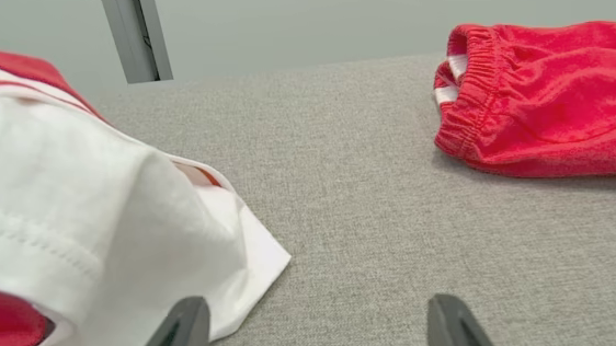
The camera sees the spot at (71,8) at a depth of 0.687 m.
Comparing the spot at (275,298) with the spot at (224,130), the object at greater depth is the spot at (224,130).
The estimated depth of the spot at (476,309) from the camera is 0.194 m.
